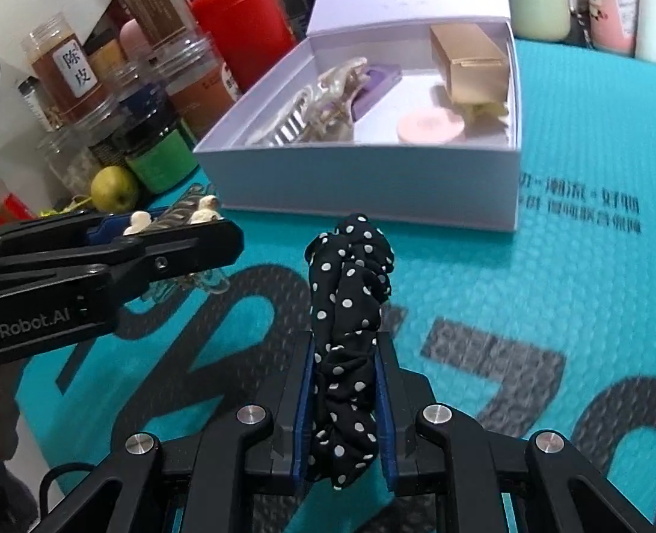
Hey, which is nearer the camera, point (258, 511) or point (96, 396)? Reply in plain English.
Of point (96, 396) and point (258, 511), the one nearer the lens is point (258, 511).
How far away does point (407, 481) sit from the point where this was shot? Roughly is fine. Reply in plain English.
In this image, the depth of point (407, 481) is roughly 0.07 m.
If you measured straight from point (88, 420) to point (407, 481) with a ruler, what would you get? Roughly is fine. Reply in plain English.
Taking depth into account, point (88, 420) and point (407, 481) are 0.23 m apart.
Is the separation between point (592, 107) and the camera under 0.4 m? (Y/N)
Y
What's the straight distance from point (258, 511) over to point (296, 400)? Roughly is fine. Reply in plain English.
As the crow flies, point (258, 511) to point (296, 400) is 0.11 m.
